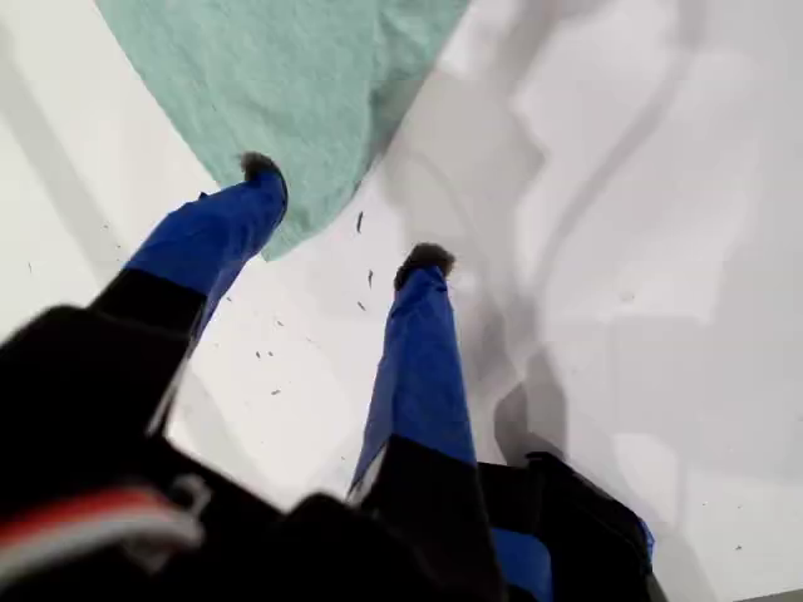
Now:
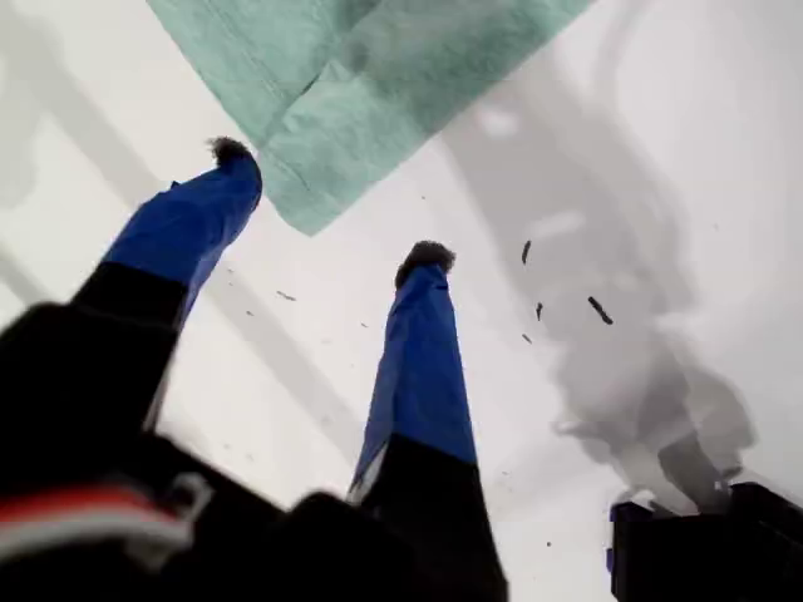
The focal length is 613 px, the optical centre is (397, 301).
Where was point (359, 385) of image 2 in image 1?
[219, 355]
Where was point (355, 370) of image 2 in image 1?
[217, 339]
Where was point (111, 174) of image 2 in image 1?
[23, 139]
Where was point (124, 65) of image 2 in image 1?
[56, 42]
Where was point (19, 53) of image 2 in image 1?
out of view
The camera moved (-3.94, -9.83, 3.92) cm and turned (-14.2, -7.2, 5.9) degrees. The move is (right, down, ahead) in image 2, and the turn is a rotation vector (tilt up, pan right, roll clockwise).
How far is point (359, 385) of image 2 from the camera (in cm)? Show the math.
In image 1: (219, 355)
Lens distortion: small
Without the rotation = (219, 355) rotated by (14.2, 7.2, -5.9) degrees = (298, 217)
Disparity in y = 217 - 385 = -168 px
Pixels from centre = 217 - 301 = -84 px
Depth = (focal length * move down - pixels from centre * move ahead) / disparity = (613 * (-9.83) - (-84) * 3.92) / (-168) = (-6025.79 - (-329.28)) / (-168) = -5696.51 / (-168) = 33.9 cm
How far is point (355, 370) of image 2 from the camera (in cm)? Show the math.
In image 1: (217, 339)
Lens distortion: small
Without the rotation = (217, 339) rotated by (14.2, 7.2, -5.9) degrees = (294, 201)
Disparity in y = 201 - 370 = -169 px
Pixels from centre = 201 - 301 = -100 px
Depth = (focal length * move down - pixels from centre * move ahead) / disparity = (613 * (-9.83) - (-100) * 3.92) / (-169) = (-6025.79 - (-392)) / (-169) = -5633.79 / (-169) = 33.3 cm
